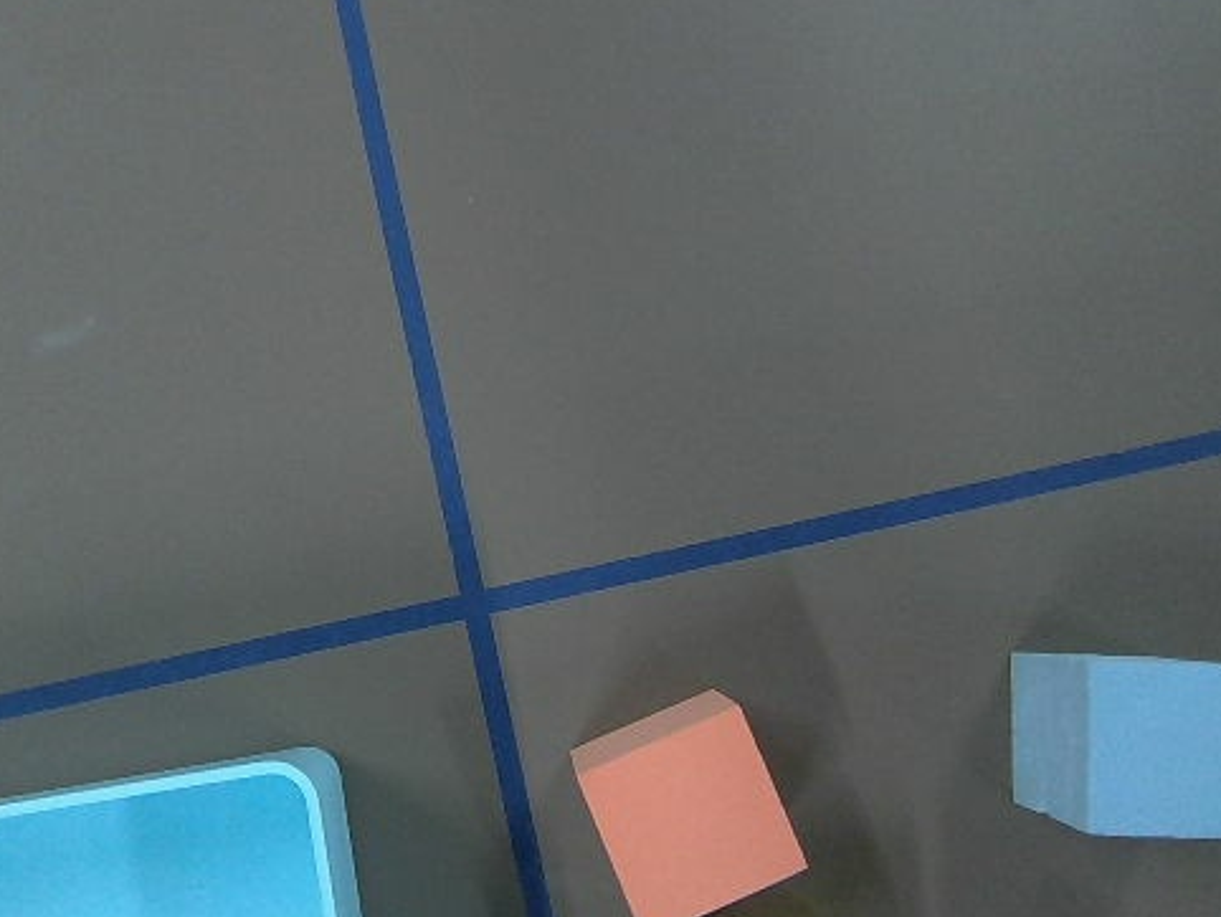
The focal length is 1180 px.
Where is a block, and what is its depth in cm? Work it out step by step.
Position in the image: (697, 834)
Opposite edges: (606, 845), (769, 776)
Size in the image = √((769 - 606)² + (845 - 776)²) = 177 px
True size ≈ 6.1 cm
Distance from the camera = focal length × true size / size in the image = 1180 × 6.1 / 177 = 40.7 cm
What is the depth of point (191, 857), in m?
0.463
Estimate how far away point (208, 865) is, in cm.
46.2
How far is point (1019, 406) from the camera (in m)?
0.480
